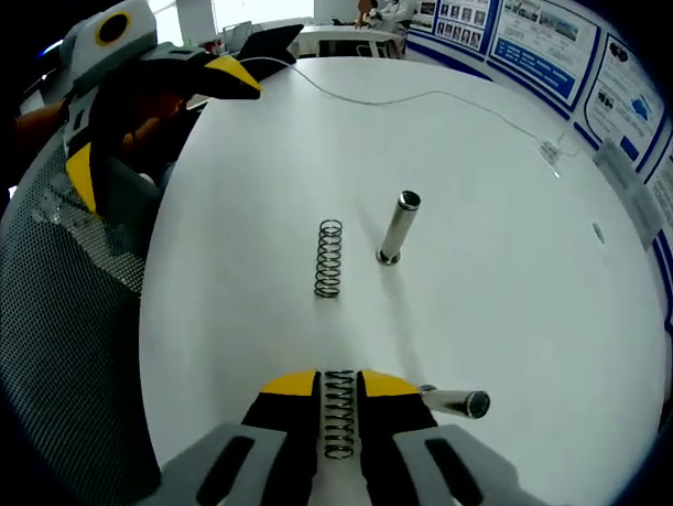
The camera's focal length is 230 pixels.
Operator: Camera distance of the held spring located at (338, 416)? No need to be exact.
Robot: 0.11 m
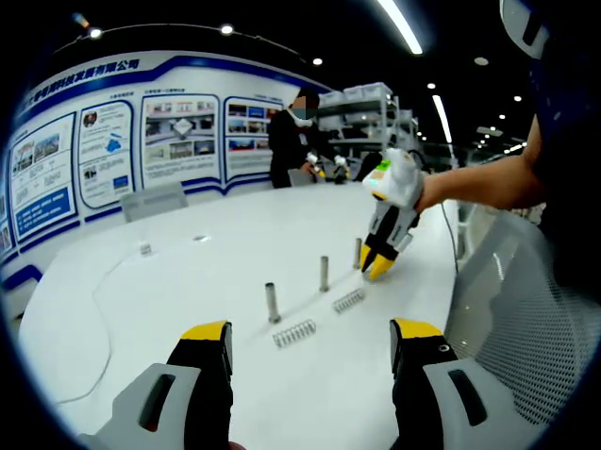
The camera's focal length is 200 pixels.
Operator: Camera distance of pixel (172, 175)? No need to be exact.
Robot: 1.85 m
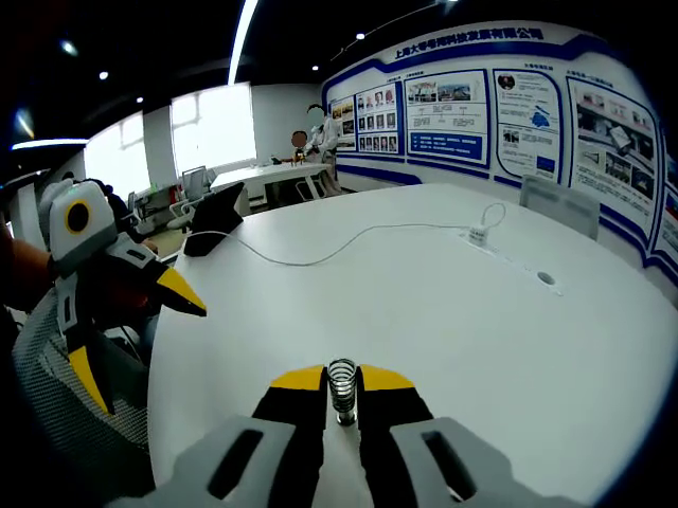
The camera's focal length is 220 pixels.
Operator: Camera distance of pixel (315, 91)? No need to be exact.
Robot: 3.77 m
